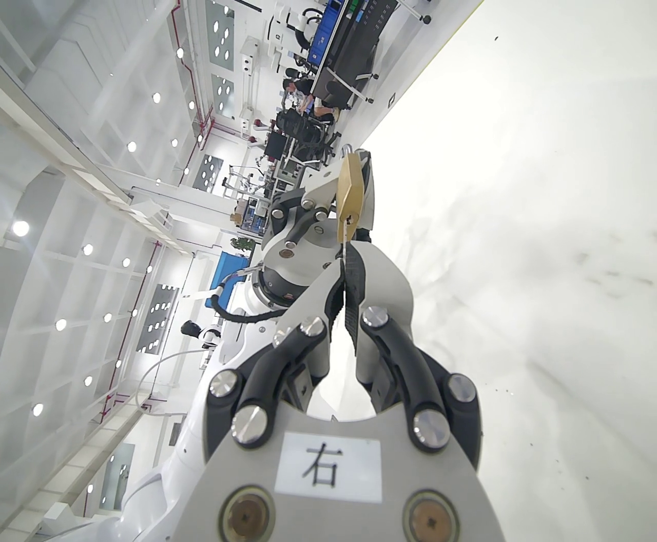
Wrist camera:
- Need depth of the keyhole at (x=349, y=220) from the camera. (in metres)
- about 0.148 metres
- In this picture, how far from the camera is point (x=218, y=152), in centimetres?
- about 562.4 centimetres
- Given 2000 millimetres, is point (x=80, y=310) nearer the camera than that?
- no
